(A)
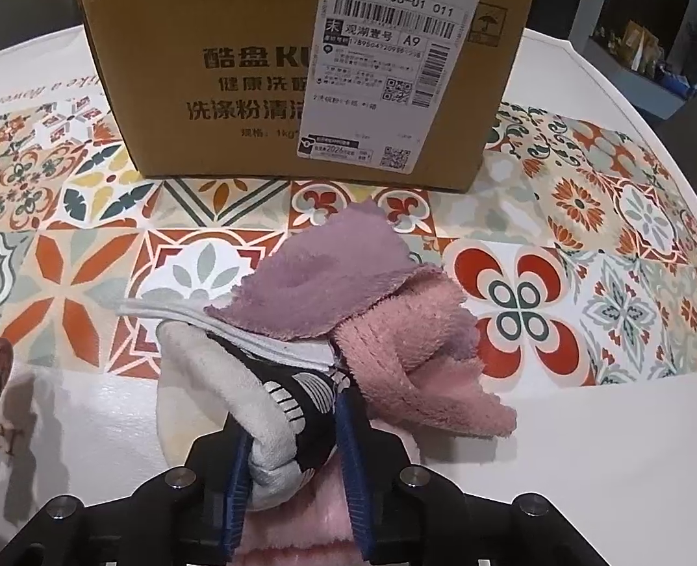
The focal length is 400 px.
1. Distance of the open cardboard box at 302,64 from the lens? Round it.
7 in.
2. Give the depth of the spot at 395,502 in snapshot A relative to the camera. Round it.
3 in.
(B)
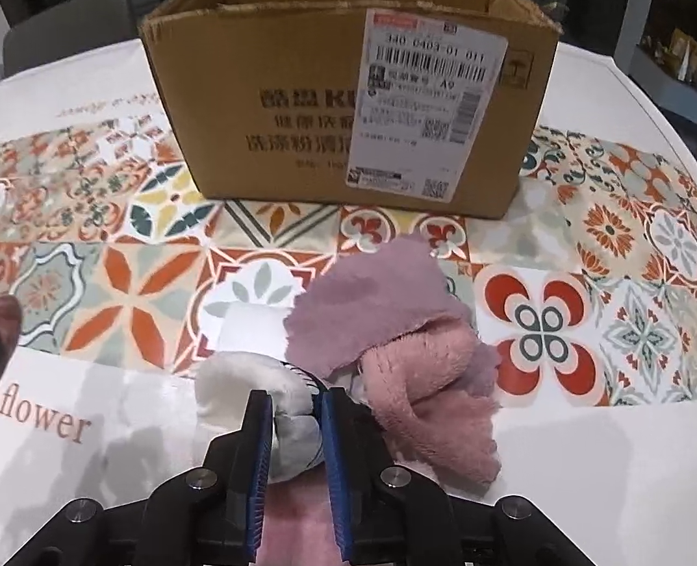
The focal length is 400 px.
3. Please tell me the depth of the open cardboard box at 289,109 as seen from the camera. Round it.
9 in.
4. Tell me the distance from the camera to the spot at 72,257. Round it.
10 in.
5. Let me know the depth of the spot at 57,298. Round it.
10 in.
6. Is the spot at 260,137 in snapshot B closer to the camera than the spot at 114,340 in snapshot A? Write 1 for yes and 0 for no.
0
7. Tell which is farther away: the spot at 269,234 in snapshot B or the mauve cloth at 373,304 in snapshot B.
The spot at 269,234 in snapshot B.
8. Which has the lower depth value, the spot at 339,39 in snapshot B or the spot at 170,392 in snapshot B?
The spot at 339,39 in snapshot B.
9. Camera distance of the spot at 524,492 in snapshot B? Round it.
7 in.
